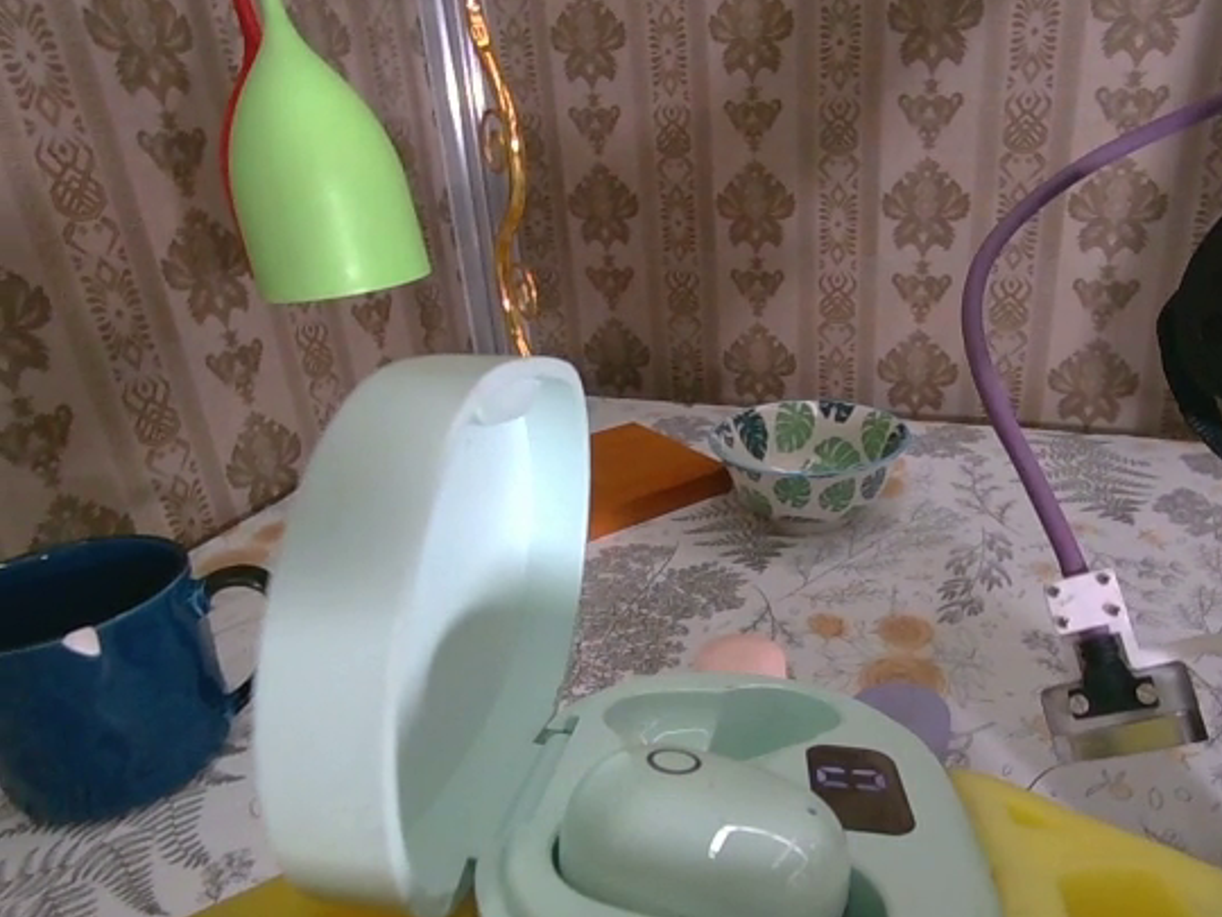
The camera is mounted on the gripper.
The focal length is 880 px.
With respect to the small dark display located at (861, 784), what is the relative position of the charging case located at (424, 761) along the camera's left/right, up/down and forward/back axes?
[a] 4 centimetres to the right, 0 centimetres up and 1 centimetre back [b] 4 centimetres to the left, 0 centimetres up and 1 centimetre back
b
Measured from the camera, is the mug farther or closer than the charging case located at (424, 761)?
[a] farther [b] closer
a
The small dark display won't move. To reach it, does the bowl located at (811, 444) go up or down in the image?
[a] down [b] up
a
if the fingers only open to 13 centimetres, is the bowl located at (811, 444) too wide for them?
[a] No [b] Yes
a
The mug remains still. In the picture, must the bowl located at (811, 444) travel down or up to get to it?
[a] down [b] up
a
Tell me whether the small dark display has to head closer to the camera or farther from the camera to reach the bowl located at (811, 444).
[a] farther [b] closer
a
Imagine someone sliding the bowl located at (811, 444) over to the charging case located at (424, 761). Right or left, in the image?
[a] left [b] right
a
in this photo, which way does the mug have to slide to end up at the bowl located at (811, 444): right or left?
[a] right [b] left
a
